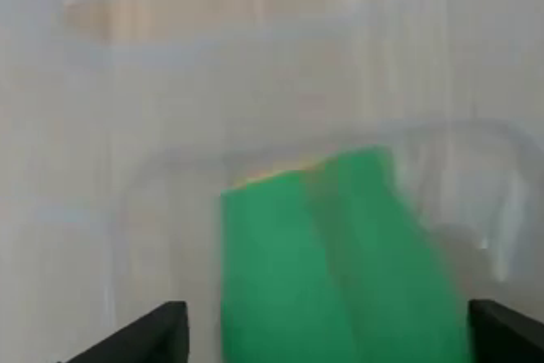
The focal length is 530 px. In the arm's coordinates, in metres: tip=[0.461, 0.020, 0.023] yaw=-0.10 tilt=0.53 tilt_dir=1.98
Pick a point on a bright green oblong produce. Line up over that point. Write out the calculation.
Bright green oblong produce: pixel (347, 357)
Where the gripper would land: (326, 320)
Gap right in the image: about 0.006 m
Gap up in the image: about -0.005 m
Image right, in the arm's axes = (cos(yaw), sin(yaw)) = (cos(-0.10), sin(-0.10)) = (0.995, -0.100)
Image up, in the arm's axes = (-sin(yaw), cos(yaw)) = (0.100, 0.995)
Move = gap right * image right + gap up * image up = 0.006 * (0.995, -0.100) + (-0.005) * (0.100, 0.995) = (0.005, -0.006) m
Goal = tip + move = (0.461, 0.020) + (0.005, -0.006) = (0.466, 0.014) m
Length of the move = sqrt(0.005^2 + (-0.006)^2) = 0.008 m
Lined up to begin with (within 0.02 m)? 0.008 < 0.02, so yes
